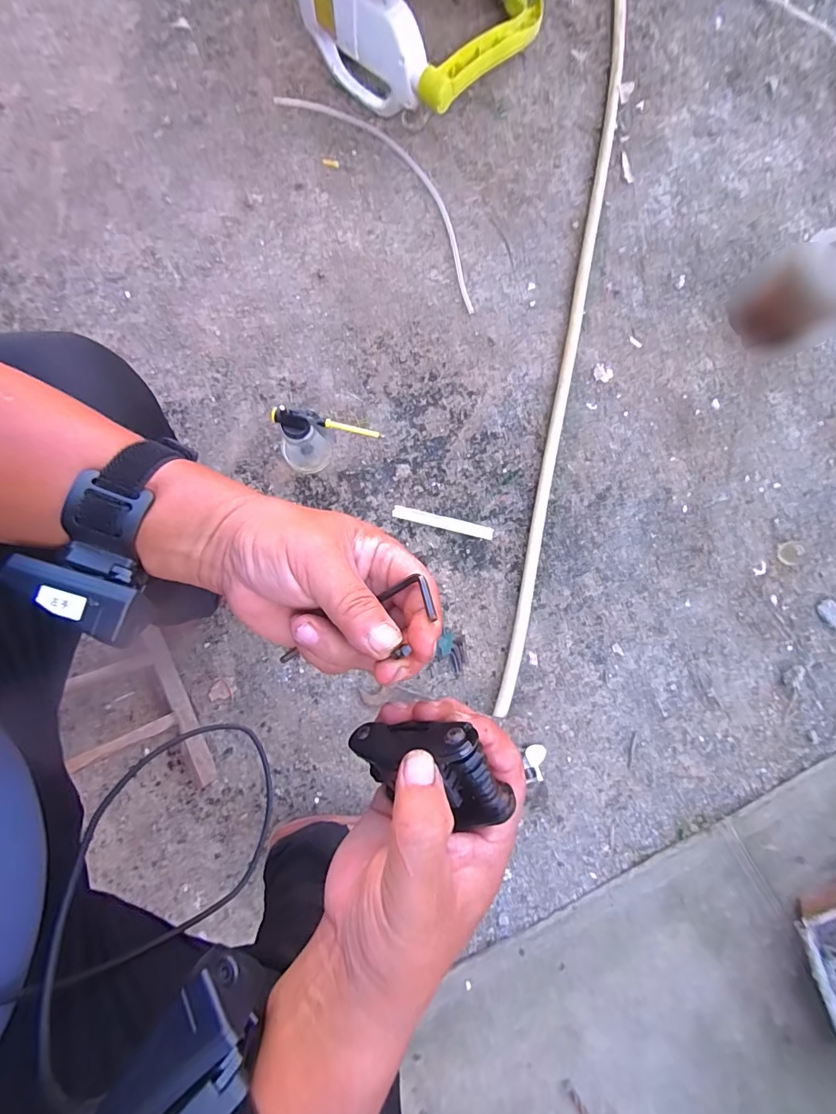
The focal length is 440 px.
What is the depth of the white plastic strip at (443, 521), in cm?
75.4
